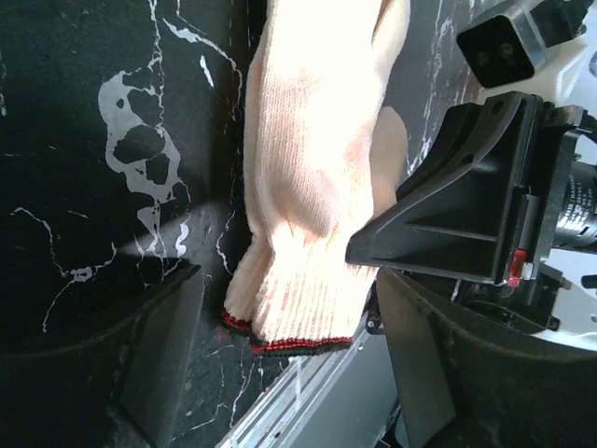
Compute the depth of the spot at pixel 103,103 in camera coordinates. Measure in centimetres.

10.0

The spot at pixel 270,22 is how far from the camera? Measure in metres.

0.128

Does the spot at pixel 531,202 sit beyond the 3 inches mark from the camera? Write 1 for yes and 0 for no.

1

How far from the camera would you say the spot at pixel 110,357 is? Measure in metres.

0.075

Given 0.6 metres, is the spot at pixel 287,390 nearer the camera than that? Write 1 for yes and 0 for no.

1

